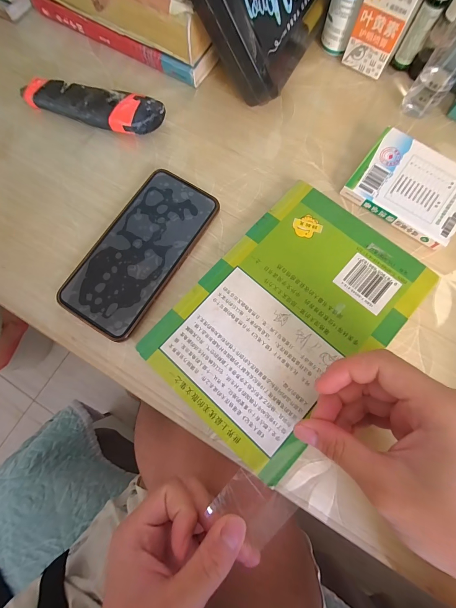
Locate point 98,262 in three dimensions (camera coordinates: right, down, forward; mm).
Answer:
(-112, -36, 240)

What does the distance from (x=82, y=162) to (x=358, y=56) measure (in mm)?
301

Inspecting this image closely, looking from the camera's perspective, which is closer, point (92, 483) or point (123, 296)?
point (123, 296)

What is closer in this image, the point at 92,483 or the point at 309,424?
the point at 309,424

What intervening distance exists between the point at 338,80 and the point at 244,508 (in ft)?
1.335

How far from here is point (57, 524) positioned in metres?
0.410

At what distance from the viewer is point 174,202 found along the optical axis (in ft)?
0.825

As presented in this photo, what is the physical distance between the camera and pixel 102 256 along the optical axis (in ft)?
0.792

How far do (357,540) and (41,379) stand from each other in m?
0.991

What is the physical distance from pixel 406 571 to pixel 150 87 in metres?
0.476

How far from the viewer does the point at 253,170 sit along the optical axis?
0.902 feet

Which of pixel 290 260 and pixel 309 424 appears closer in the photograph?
pixel 309 424

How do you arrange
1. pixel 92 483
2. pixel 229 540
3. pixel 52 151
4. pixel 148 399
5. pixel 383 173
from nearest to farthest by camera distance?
pixel 229 540 → pixel 148 399 → pixel 383 173 → pixel 52 151 → pixel 92 483

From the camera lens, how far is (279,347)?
216 millimetres

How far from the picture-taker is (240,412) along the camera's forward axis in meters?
0.206

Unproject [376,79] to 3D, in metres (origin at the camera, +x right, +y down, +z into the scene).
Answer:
(0.157, -0.238, 0.294)

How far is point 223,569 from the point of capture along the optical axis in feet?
0.538

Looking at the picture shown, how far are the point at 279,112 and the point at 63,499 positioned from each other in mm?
594

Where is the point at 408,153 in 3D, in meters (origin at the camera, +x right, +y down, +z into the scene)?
(0.164, -0.137, 0.252)

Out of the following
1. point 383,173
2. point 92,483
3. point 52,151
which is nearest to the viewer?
point 383,173

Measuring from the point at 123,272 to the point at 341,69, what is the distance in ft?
1.038

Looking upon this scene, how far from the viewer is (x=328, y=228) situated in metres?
0.240

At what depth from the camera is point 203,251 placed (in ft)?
0.834
